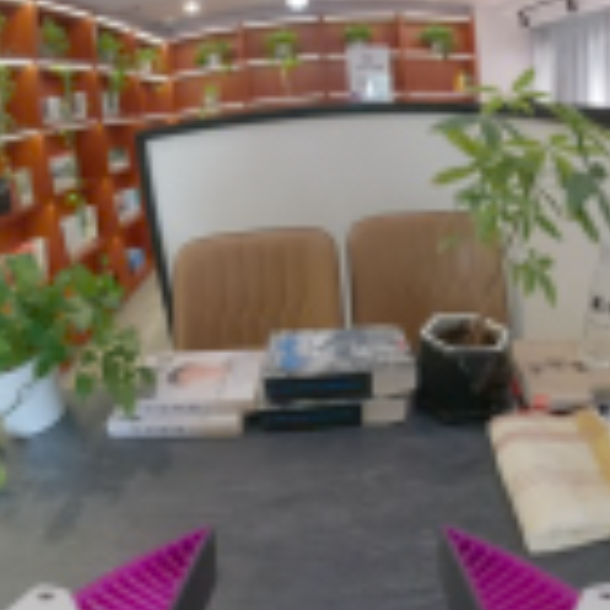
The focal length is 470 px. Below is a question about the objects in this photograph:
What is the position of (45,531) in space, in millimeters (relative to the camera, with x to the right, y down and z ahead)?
(-335, 279, 484)

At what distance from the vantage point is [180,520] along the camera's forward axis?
0.50 m

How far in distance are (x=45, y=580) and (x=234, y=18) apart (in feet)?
16.57

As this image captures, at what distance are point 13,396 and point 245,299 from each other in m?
0.62

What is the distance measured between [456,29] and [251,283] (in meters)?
4.45

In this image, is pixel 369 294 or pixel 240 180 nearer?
pixel 369 294

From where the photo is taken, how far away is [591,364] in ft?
2.06

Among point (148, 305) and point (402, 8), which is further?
point (402, 8)

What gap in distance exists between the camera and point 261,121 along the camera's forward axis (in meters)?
1.55

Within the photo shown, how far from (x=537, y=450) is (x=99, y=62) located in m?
3.75

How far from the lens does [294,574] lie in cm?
42.5

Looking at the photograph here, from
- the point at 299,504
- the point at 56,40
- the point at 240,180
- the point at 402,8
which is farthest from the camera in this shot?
the point at 402,8

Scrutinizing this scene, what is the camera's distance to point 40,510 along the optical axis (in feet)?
1.71

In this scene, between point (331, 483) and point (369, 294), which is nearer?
point (331, 483)

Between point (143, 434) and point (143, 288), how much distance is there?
134.06 inches

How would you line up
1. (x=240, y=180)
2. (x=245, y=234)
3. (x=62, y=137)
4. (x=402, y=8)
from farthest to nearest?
(x=402, y=8) → (x=62, y=137) → (x=240, y=180) → (x=245, y=234)

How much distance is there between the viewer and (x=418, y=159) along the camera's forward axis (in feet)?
5.19

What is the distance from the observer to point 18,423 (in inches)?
26.42

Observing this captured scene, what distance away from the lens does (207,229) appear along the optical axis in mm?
1698

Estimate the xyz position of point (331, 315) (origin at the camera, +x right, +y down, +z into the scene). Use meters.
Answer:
(0.065, 0.025, 1.144)

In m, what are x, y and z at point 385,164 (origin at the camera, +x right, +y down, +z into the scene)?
(0.279, -0.497, 1.594)

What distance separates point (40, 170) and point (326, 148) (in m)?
1.80

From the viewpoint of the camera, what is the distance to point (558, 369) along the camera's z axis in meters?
0.63
